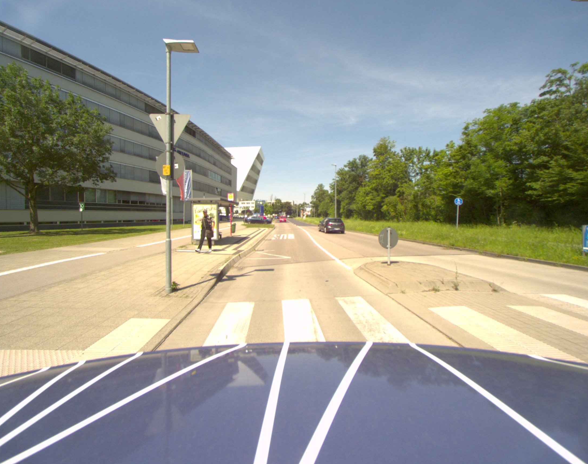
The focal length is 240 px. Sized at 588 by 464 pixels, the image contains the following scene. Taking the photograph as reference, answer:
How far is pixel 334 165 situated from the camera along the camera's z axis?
34108 millimetres

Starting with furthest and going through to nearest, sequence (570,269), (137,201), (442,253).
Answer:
(137,201)
(442,253)
(570,269)

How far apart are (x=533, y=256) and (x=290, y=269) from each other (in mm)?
8979

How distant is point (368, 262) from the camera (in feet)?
29.2

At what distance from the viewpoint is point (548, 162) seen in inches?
695

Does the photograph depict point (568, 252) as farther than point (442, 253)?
No

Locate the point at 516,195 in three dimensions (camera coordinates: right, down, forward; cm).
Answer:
(1835, -303, 2065)

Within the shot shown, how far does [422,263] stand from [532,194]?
16136 millimetres

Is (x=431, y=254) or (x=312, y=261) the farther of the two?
(x=431, y=254)

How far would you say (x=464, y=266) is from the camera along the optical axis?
852 centimetres

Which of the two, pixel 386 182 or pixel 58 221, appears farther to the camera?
pixel 386 182

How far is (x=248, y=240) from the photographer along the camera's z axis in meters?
15.9

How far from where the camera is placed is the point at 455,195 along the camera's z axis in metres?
23.4

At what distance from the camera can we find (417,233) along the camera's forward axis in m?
17.3

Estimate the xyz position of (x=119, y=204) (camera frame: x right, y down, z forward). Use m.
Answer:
(-22.50, -3.59, 30.62)

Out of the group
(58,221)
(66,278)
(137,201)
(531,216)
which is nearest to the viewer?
(66,278)

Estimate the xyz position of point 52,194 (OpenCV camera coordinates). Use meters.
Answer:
(-24.99, -3.92, 24.31)

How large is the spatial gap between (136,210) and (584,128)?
4373 centimetres

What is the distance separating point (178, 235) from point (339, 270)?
14791 mm

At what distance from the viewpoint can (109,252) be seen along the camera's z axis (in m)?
10.2

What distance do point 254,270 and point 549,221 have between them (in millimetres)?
24027

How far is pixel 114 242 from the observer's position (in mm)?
13532

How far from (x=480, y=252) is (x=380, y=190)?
35587 mm
